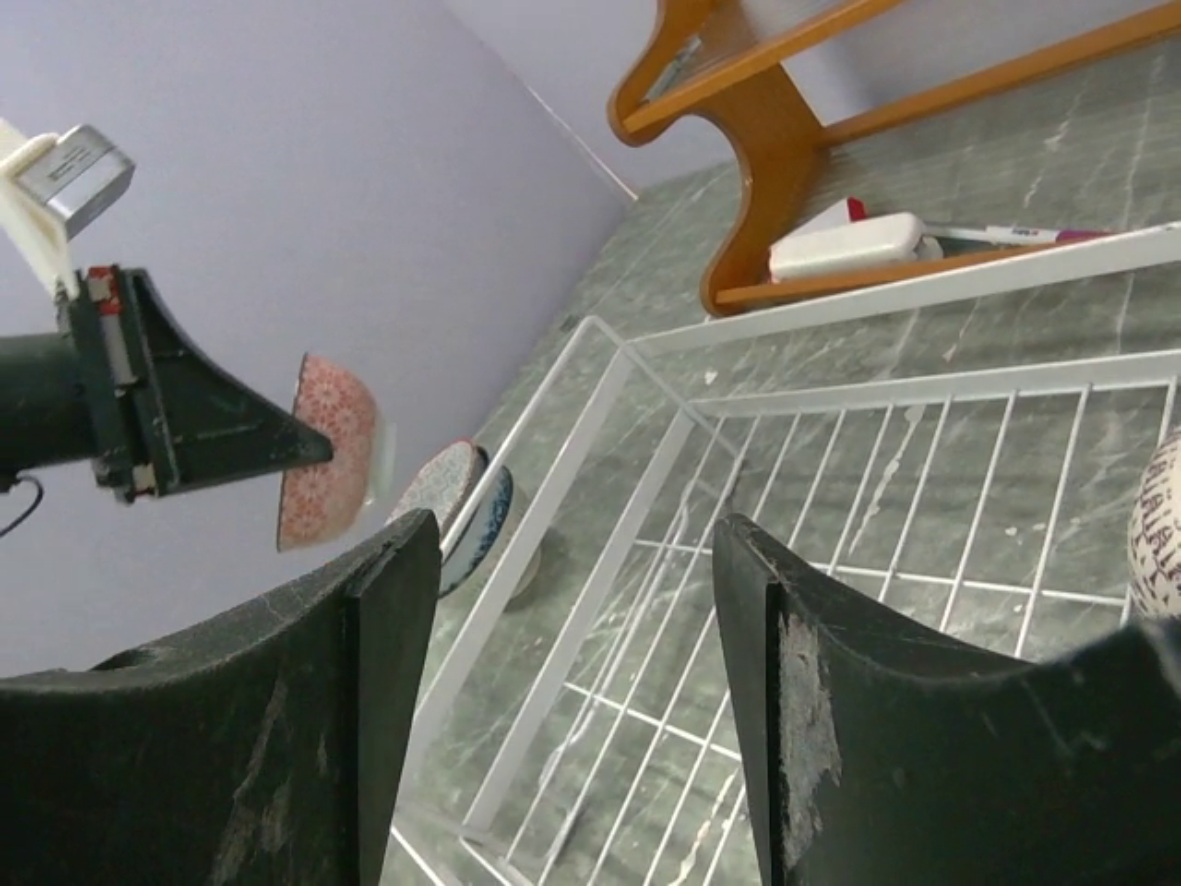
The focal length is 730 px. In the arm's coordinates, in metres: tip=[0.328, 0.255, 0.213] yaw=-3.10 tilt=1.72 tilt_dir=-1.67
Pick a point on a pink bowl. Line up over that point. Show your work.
Pink bowl: at (322, 497)
Spot straight below the gripper: (999, 834)
Gap right in the picture ≈ -0.214 m
Gap up in the picture ≈ 0.171 m
Picture right, in the arm's axes = (cos(yaw), sin(yaw)) = (cos(-3.10), sin(-3.10)) = (-0.999, -0.042)
Picture up, in the arm's axes = (-sin(yaw), cos(yaw)) = (0.042, -0.999)
Move = gap right · picture right + gap up · picture up = -0.214 · (-0.999, -0.042) + 0.171 · (0.042, -0.999) = (0.221, -0.162) m
New position = tip + move = (0.328, 0.255) + (0.221, -0.162) = (0.549, 0.093) m
Distance to move = √(0.221² + (-0.162)²) = 0.274 m
Lined up to begin with (within 0.02 m)? 0.274 ≥ 0.02, so no
